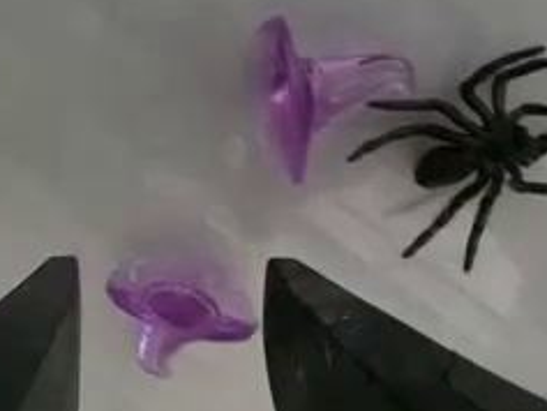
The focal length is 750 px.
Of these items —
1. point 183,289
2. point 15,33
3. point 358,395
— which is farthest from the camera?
point 183,289

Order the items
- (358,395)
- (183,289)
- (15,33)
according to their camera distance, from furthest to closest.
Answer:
1. (183,289)
2. (15,33)
3. (358,395)

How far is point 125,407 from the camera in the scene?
13.3 cm

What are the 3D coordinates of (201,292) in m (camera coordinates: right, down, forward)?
(-0.012, 0.014, 0.124)

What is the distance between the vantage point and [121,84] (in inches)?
4.21

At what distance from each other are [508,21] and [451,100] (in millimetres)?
13

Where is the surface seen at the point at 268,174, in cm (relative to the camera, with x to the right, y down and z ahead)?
(-0.1, -0.5, 11.6)

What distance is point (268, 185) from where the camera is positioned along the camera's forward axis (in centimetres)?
11.7

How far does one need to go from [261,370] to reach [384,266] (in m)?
0.027

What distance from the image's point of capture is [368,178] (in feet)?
0.389

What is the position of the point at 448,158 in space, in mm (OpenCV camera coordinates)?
(25, -7, 118)

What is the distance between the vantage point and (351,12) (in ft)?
0.352

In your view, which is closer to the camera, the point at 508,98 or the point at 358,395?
the point at 358,395

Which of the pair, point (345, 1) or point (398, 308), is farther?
point (398, 308)

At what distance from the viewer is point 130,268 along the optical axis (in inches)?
4.75

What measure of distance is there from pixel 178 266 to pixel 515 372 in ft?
0.196

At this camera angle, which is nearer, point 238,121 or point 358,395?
point 358,395

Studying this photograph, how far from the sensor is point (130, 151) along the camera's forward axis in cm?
11.2

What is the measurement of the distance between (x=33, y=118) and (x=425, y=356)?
63 millimetres

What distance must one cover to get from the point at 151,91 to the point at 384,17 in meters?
0.034

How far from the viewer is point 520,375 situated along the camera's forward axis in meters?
0.139

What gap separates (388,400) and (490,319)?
62 mm

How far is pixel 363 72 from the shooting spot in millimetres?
111
